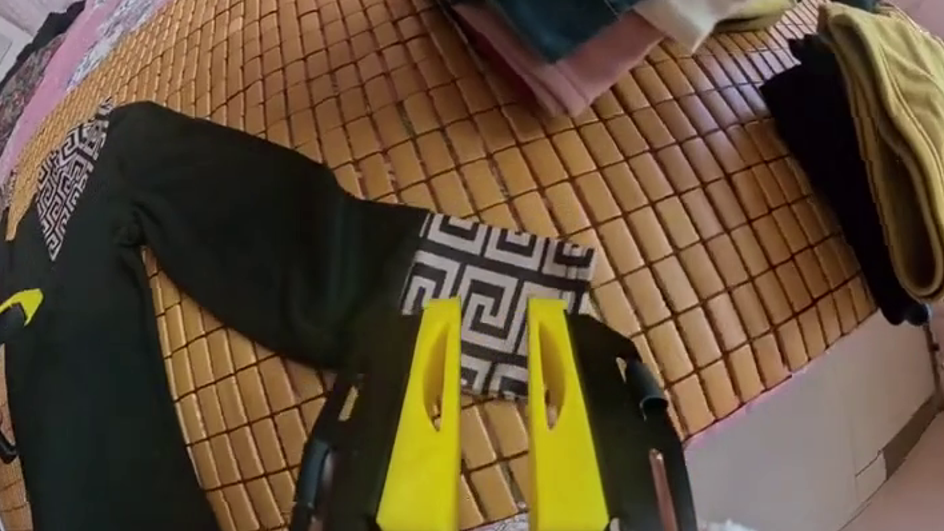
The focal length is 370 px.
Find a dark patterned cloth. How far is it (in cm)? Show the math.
Position in the image: (495, 272)
Edge pixels: (465, 387), (512, 231)
Size in pixels = √((512 − 465)² + (387 − 231)²) = 163 px
Actual size ≈ 10.7 cm
Distance from the camera = focal length × actual size / size in pixels = 370 × 10.7 / 163 = 24.3 cm
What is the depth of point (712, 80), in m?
0.269
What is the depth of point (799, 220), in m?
0.246
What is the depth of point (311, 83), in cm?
28.7
